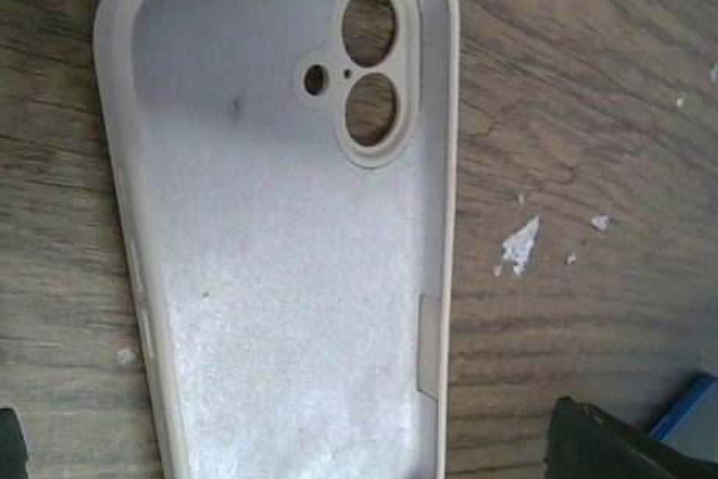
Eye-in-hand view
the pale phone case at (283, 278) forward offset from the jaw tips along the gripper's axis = 4.7 cm
